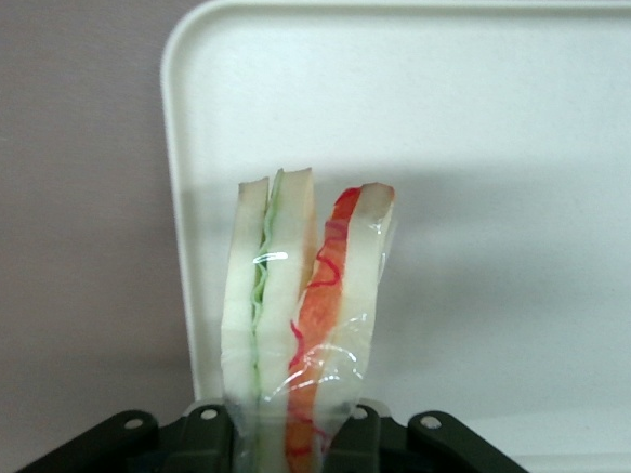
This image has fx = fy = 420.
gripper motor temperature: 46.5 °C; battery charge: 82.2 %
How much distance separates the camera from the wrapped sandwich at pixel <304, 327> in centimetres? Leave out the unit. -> 11.9
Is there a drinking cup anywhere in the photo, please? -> No, there isn't.
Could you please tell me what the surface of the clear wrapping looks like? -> The clear wrapping is shiny and wrinkled, with bright glints of light on it.
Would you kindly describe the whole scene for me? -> Black gripper fingers at the bottom of the photo are at either side of a sandwich in clear wrapping, with white bread and green, orange and red layers. Behind it is a pale tray with a rounded corner and a raised rim. The tray rests on a plain greyish-brown surface.
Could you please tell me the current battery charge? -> The battery charge is 82.2 %.
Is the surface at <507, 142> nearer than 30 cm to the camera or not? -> yes
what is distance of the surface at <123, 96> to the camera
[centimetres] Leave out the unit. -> 20.0
